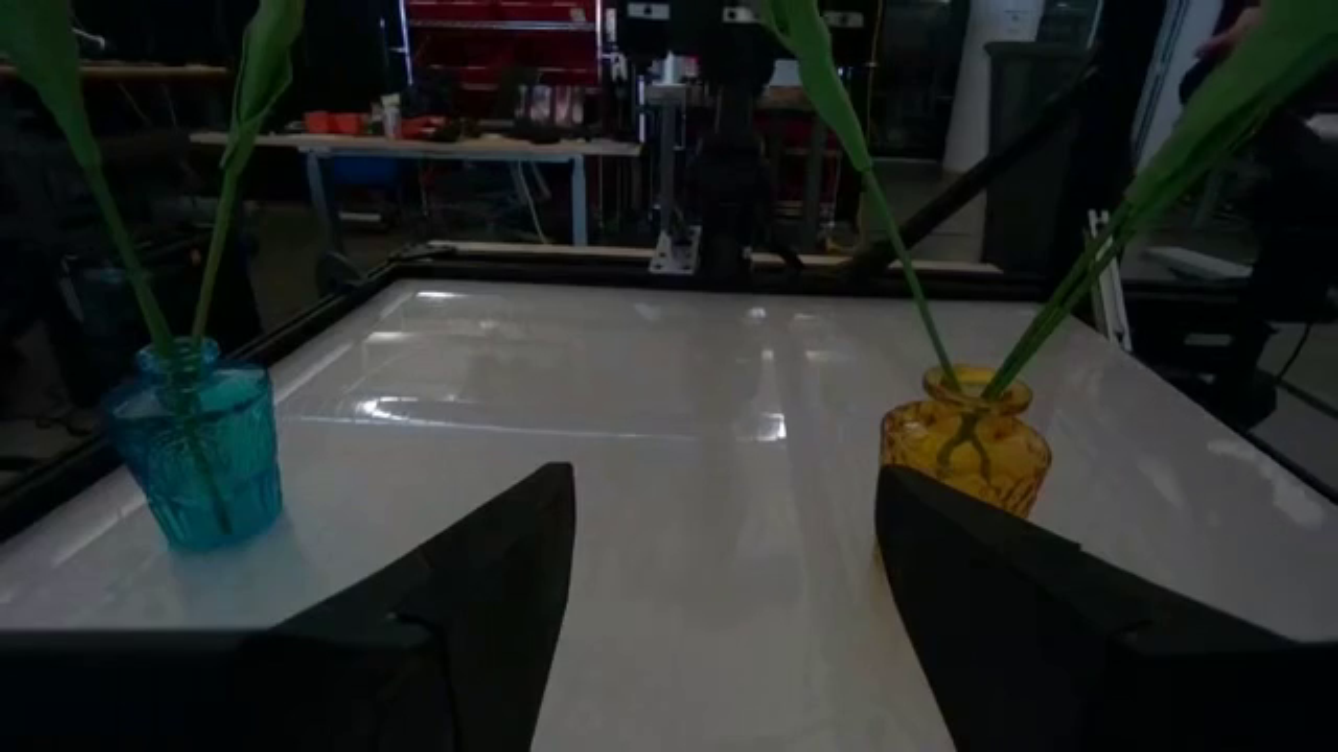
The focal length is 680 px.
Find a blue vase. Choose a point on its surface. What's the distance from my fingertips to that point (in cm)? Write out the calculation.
Where the fingertips would meet: pixel (736, 501), depth ≈ 11.0 cm
Blue vase: pixel (193, 410), depth ≈ 31.1 cm
Ahead = object depth − fingertip depth = 31.1 − 11.0 = 20.1 cm
Right of the fingertips ≈ -23.3 cm
Down from the fingertips ≈ -0.7 cm
Straight-line distance = √(ahead² + right² + down²) = √(20.1² + (-23.3)² + (-0.7)²) = 30.8 cm
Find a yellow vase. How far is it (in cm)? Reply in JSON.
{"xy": [958, 437], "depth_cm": 28.7}
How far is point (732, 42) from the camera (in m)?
0.492
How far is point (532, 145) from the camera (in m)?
2.961
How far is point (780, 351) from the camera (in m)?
0.594
